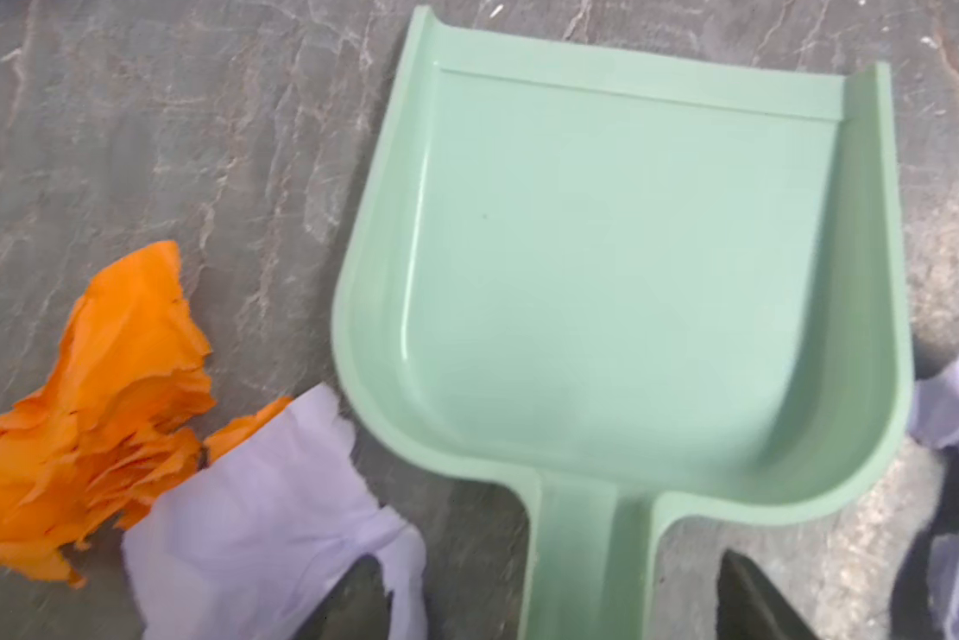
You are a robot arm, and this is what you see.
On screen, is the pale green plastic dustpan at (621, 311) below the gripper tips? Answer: no
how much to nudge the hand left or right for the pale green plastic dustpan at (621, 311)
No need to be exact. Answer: right 2 cm
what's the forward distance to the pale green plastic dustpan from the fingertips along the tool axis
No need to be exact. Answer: 8 cm
